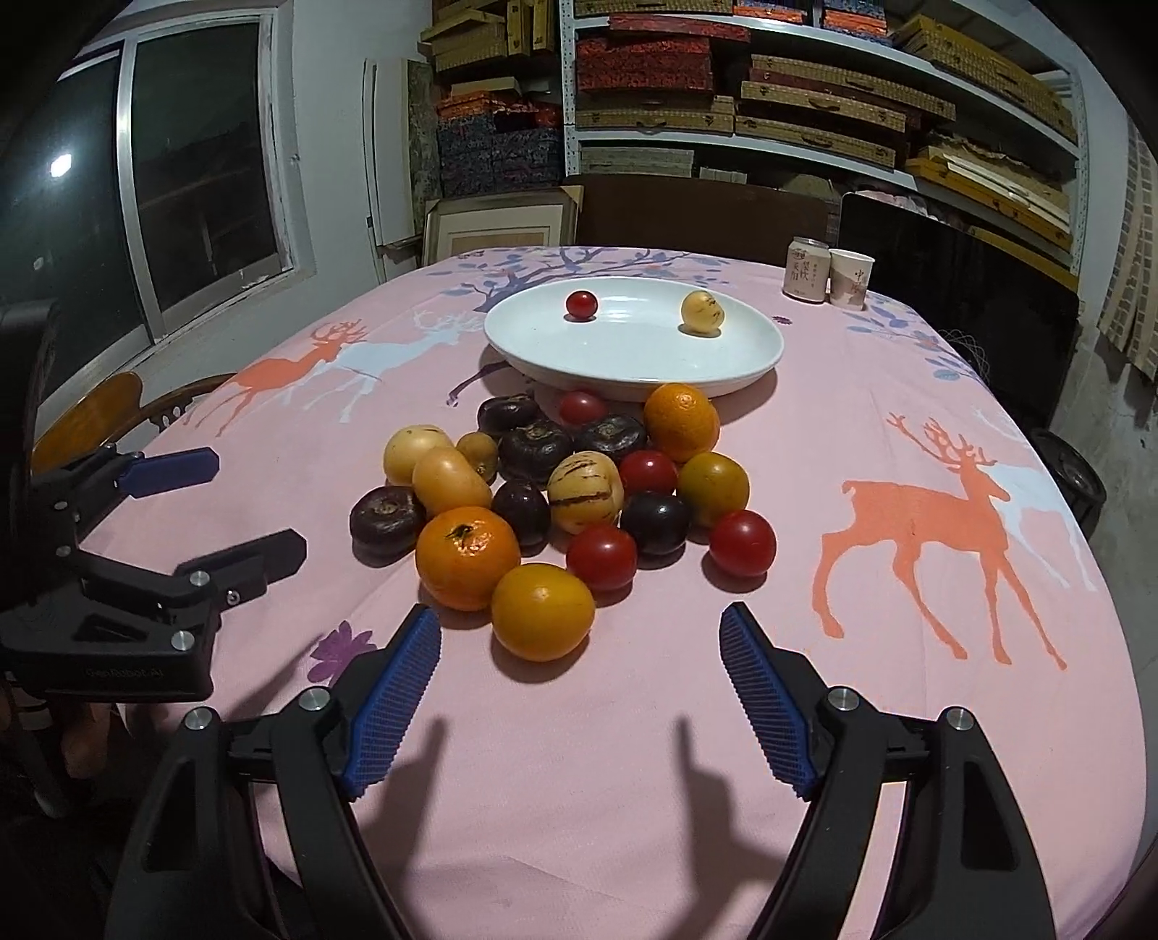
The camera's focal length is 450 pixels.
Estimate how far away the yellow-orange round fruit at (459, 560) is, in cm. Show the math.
Actual span: about 4.3 cm
Edge pixels: (432, 596), (496, 514)
Span in the image = sqrt((496 - 432)^2 + (596 - 514)^2) = 104 px
Depth = focal length * actual span / span in the image = 450 * 4.3 / 104 = 18.6 cm
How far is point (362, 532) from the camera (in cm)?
20.0
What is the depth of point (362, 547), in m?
0.213
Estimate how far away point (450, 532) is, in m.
0.172
